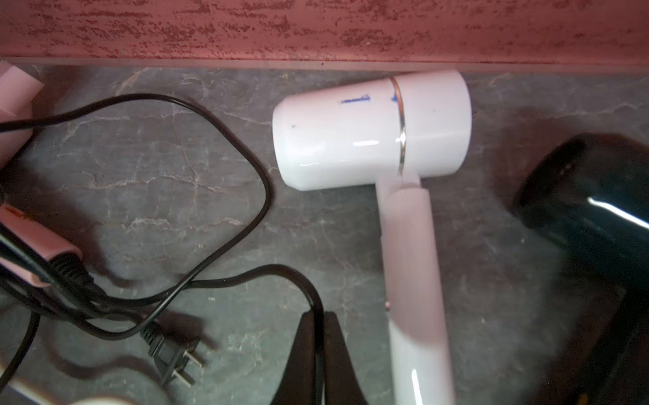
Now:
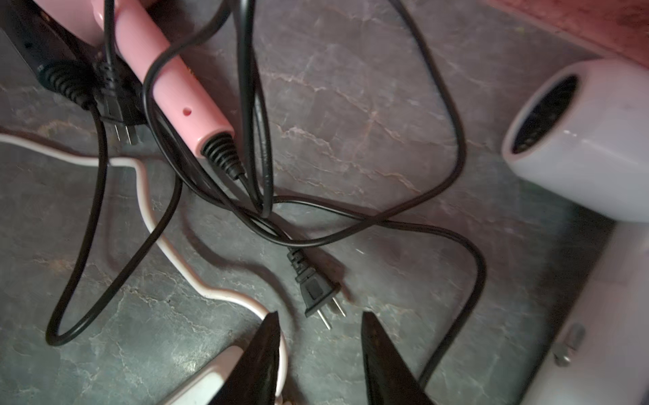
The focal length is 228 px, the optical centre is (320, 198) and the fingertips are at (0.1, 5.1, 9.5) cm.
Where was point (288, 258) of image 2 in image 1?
[142, 338]
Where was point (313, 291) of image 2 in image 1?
[165, 358]
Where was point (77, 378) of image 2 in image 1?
out of view
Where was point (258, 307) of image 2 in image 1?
[119, 401]
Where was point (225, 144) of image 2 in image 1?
[62, 264]
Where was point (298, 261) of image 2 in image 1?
[149, 336]
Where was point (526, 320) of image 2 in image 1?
[358, 288]
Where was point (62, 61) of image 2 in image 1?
out of view
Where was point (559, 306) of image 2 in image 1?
[378, 264]
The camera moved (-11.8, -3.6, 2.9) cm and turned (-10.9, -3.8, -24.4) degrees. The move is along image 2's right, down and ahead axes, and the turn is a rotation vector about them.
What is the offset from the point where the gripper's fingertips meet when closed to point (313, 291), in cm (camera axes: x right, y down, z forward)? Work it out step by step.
In image 1: (165, 358)
Lens distortion: small
With the camera's turn undone = (165, 358) rotated by (10.9, 3.8, 24.4) degrees = (160, 233)
Disparity in x = 160 - 313 = -153 px
Pixels from centre = 160 - 320 = -160 px
Depth = (focal length · move right - pixels from centre · move ahead) / disparity = (228 · (-11.8) - (-160) · 2.9) / (-153) = (-2690.4 - (-464)) / (-153) = -2226.4 / (-153) = 14.6 cm
Right of the camera ≈ -0.4 cm
Down from the camera ≈ 5.5 cm
From the fingertips = (right, down, depth) - fingertips = (-0.4, 5.5, 14.6) - (0.1, 5.1, 9.5) = (-0.5, 0.4, 5.1) cm
Would closing now pinch that exact spot? no
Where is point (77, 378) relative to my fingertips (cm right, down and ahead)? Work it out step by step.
In image 1: out of view, so can't triangulate
Estimated depth ≈ 16.6 cm
Right of the camera ≈ -17.8 cm
Down from the camera ≈ 12.3 cm
From the fingertips = (right, down, depth) - fingertips = (-17.8, 12.3, 16.6) - (0.1, 5.1, 9.5) = (-17.9, 7.2, 7.1) cm
Would closing now pinch that exact spot? no
